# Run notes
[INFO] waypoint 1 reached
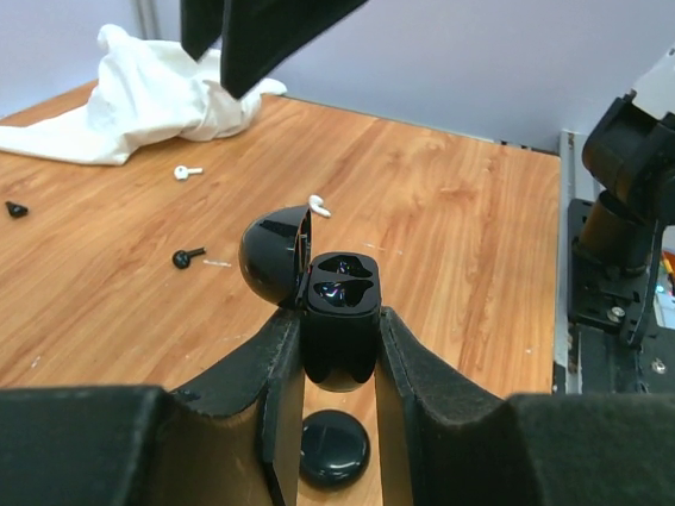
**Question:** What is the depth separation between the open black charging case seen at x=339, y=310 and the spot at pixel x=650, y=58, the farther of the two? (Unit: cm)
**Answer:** 49.0 cm

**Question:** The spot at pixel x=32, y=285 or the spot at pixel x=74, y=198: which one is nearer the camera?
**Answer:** the spot at pixel x=32, y=285

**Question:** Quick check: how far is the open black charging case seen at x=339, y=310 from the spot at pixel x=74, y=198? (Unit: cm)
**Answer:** 47.0 cm

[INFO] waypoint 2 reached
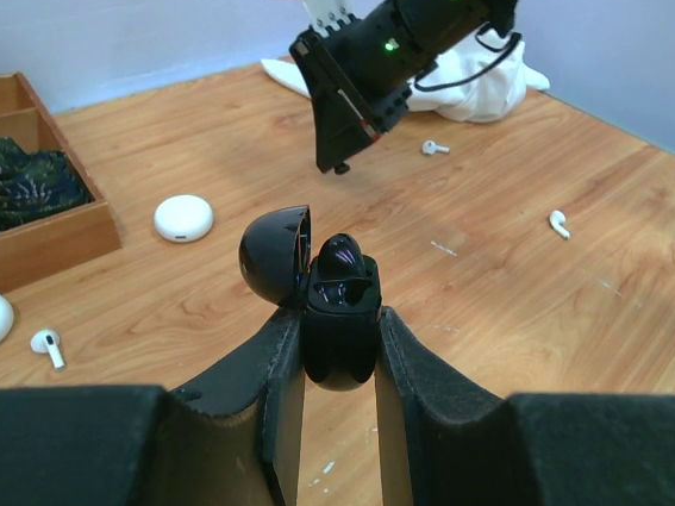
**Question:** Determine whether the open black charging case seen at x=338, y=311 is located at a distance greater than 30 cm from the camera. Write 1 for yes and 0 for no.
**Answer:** 0

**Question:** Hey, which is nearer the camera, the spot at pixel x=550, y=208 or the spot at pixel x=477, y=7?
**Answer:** the spot at pixel x=477, y=7

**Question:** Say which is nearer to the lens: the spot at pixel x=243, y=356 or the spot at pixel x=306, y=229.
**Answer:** the spot at pixel x=243, y=356

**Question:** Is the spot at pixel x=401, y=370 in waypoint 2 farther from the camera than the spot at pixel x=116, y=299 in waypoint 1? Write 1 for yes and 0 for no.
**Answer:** 0

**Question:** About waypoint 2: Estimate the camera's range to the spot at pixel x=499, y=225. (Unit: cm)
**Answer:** 45.0 cm

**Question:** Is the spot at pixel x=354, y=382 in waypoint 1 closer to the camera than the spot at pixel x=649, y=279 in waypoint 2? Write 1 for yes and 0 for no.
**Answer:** 1

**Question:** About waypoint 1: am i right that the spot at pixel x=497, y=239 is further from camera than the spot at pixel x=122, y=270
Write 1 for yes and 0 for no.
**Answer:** 1

